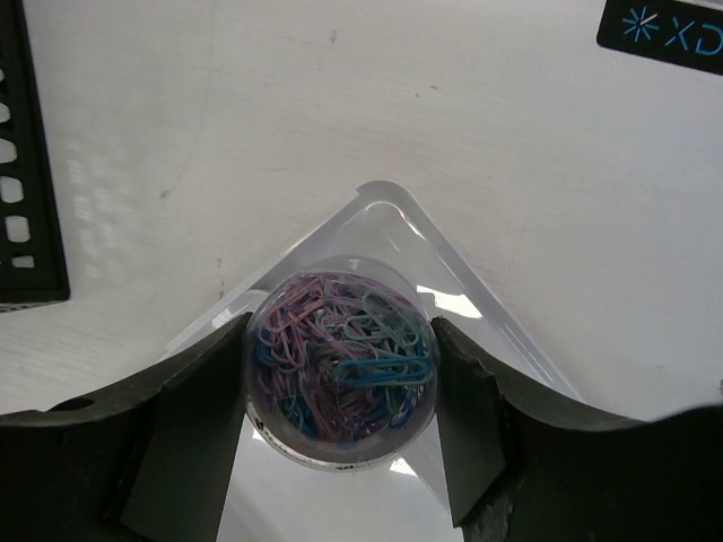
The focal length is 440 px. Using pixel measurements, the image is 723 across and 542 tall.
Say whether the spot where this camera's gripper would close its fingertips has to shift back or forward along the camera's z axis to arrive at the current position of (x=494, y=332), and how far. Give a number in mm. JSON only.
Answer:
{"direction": "forward", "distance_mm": 89}

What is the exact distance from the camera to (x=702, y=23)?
23.6 cm

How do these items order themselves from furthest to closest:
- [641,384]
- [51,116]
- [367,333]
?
[51,116], [641,384], [367,333]

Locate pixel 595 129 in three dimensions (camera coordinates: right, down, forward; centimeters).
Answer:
(12.7, -8.1, 23.8)

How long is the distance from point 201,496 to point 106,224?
20.7 centimetres

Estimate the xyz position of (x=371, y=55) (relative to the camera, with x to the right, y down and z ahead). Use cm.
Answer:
(0.5, -12.4, 24.6)

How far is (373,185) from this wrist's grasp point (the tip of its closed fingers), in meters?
0.115

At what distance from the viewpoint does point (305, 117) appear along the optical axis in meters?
0.248

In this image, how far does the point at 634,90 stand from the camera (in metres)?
0.238

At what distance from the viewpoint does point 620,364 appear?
0.235 meters

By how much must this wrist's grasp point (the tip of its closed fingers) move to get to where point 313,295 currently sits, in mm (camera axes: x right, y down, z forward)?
(-8, -11, -19)

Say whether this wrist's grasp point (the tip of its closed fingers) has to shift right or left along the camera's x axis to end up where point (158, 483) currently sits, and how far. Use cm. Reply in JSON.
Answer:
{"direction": "left", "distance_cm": 3.0}

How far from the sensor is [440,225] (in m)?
0.242

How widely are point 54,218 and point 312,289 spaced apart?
0.207 metres

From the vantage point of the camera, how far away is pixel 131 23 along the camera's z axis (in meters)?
0.254

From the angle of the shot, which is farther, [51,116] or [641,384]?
[51,116]

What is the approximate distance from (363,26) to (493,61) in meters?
0.075

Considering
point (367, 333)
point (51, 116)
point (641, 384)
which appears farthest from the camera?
point (51, 116)

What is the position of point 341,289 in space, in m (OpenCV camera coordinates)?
(-0.006, 0.004, 0.131)

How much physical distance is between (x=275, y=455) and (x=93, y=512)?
7.44 inches

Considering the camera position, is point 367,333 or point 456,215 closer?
point 367,333

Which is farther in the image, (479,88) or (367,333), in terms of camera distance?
(479,88)

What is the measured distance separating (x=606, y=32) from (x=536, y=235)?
0.118 meters

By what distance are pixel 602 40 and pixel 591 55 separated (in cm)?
1.1

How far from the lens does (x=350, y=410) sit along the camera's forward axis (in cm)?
12.3

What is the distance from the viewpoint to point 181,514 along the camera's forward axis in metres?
0.089

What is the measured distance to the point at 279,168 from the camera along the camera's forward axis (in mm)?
248
